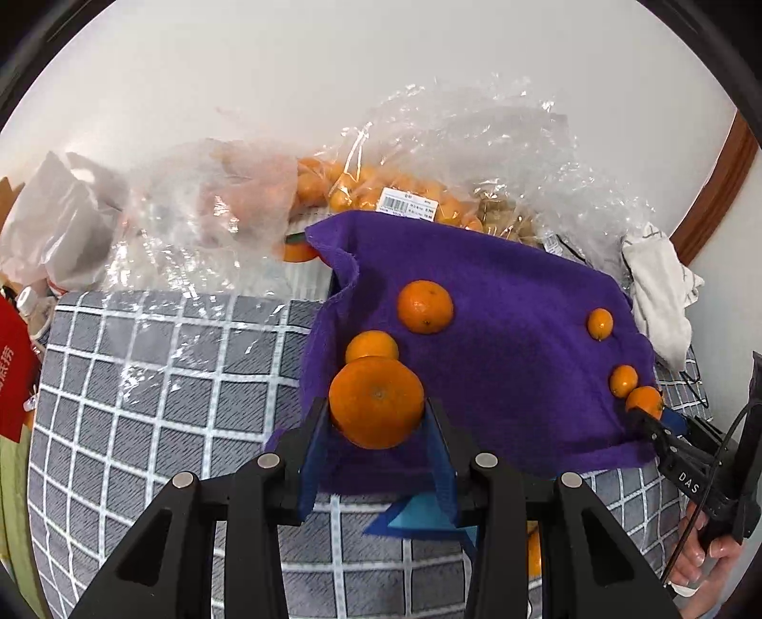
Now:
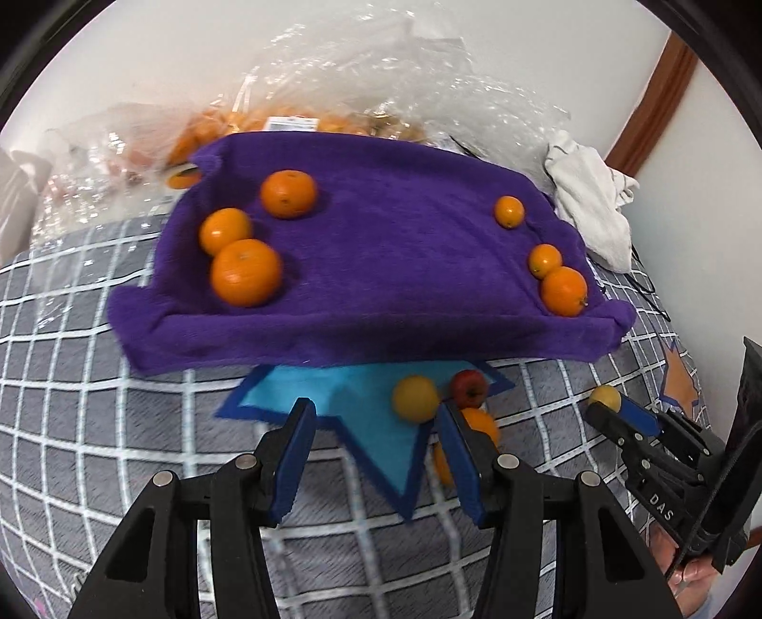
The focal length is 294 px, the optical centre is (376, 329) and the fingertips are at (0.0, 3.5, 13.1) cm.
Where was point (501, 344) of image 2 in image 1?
[581, 464]
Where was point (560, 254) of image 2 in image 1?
[636, 375]
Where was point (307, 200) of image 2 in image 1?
[445, 320]
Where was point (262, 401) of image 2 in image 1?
[406, 522]
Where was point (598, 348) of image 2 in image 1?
[648, 457]
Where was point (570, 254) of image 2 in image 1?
[644, 371]
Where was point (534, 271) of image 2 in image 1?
[614, 392]
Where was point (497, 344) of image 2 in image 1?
[579, 465]
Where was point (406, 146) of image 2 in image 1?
[519, 249]
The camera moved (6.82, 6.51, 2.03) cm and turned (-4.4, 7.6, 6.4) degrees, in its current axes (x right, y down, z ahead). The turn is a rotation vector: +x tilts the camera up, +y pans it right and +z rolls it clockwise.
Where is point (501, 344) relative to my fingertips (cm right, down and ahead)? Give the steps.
Match in image 1: (581, 464)
Lens distortion: too large to triangulate
Depth ≈ 16.7 cm
Right of the camera ≈ 7.6 cm
Down from the camera ≈ 0.9 cm
From the fingertips = (right, down, depth) - fingertips = (7.6, 0.9, 16.7) - (0.0, 3.5, 13.1) = (7.6, -2.6, 3.6) cm
Would closing now pinch that exact spot? no
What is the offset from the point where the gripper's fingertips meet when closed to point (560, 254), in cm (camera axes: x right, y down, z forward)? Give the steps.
Match in image 1: (636, 375)
Lens distortion: too large to triangulate
Depth ≈ 21.7 cm
Right of the camera ≈ 16.3 cm
Down from the camera ≈ -6.6 cm
From the fingertips = (right, down, depth) - fingertips = (16.3, -6.6, 21.7) - (0.0, 3.5, 13.1) = (16.3, -10.1, 8.6) cm
Would closing now pinch that exact spot? no
